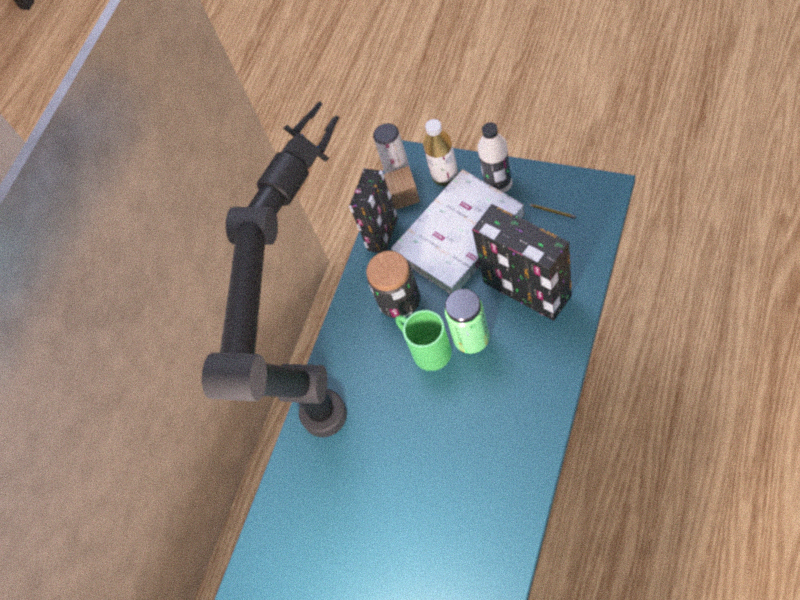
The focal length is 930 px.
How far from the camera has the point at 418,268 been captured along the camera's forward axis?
181.8 centimetres

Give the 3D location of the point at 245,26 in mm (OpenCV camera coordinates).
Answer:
(-535, -946, 3212)

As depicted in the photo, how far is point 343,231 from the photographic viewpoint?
2.73m

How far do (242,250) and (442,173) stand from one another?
1.774ft

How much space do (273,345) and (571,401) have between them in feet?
3.33

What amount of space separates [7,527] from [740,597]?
5.024 feet

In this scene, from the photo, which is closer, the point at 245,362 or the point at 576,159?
the point at 245,362

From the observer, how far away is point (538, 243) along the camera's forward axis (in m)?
1.59

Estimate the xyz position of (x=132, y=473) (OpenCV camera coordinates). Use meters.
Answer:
(-0.552, 0.358, 1.916)

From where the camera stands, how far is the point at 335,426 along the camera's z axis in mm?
1680

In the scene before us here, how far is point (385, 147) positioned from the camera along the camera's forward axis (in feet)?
6.05

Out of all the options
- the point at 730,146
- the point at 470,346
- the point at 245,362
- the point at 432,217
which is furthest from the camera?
the point at 730,146

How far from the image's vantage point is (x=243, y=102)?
204.7 cm

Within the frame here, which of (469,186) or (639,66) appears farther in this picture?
(639,66)

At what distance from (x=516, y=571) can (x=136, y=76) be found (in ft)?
3.57

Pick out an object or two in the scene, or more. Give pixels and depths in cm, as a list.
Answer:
- jar (467, 321): 161.8 cm
- box (374, 210): 176.2 cm

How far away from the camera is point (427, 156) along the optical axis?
185.0 centimetres

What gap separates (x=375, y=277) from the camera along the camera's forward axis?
66.98 inches
